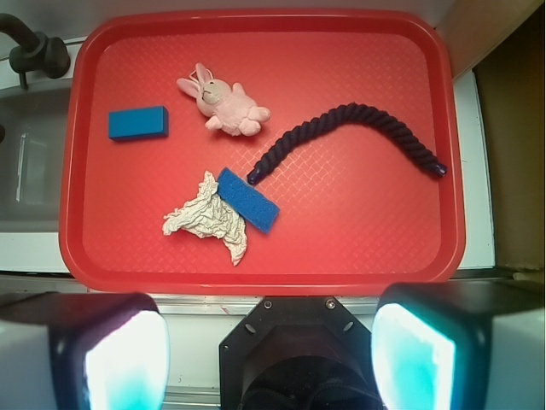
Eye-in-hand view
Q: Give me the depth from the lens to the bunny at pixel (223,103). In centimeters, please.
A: 27.7 centimeters
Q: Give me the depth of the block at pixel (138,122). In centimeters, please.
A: 29.9 centimeters
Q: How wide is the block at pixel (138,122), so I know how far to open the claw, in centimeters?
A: 3.2 centimeters
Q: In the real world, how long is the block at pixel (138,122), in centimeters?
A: 6.6 centimeters
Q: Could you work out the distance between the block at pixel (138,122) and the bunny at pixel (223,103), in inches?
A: 3.9 inches
